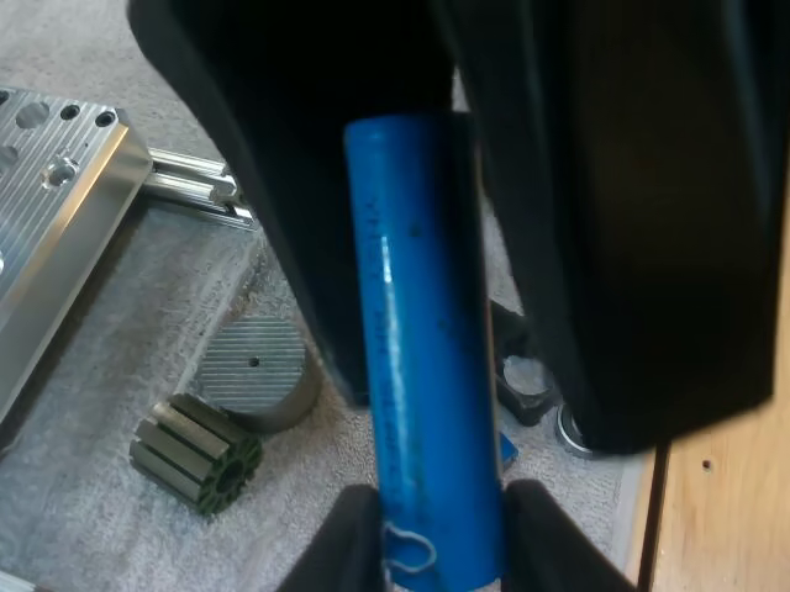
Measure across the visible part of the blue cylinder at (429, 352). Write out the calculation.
True size ≈ 1.3 cm
Endpoints: (367, 359), (489, 347)
Apparent size = √((489 − 367)² + (359 − 347)²) = 123 px
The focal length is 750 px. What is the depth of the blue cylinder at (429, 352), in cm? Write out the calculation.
Depth = focal length × true size / apparent size = 750 × 1.3 / 123 = 7.9 cm
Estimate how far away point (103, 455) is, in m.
0.351
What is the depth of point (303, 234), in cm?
10.0
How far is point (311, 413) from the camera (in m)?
0.349
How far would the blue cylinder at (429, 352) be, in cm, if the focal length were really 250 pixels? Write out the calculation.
Depth = focal length × true size / apparent size = 250 × 1.3 / 123 = 2.6 cm
